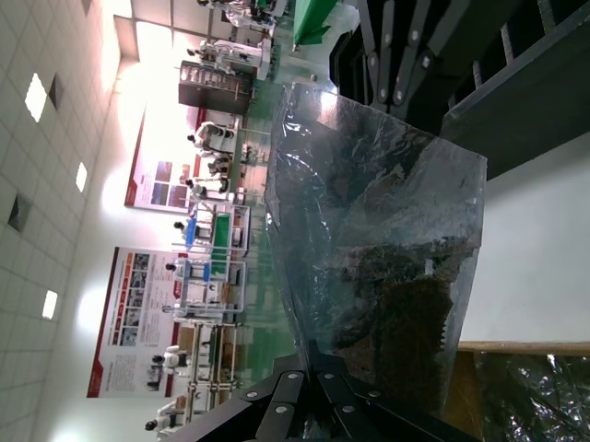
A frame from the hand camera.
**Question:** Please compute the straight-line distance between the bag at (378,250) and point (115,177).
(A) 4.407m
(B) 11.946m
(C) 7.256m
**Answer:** (C)

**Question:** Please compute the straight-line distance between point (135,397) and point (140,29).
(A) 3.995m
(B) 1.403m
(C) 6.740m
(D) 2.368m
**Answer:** (C)

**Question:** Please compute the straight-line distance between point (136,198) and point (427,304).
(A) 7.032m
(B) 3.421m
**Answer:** (A)

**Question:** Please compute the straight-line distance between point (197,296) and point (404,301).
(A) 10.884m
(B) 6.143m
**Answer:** (B)

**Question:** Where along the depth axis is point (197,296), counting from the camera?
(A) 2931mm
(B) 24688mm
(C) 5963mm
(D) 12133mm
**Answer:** (C)

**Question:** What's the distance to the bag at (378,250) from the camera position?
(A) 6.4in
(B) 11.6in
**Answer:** (A)

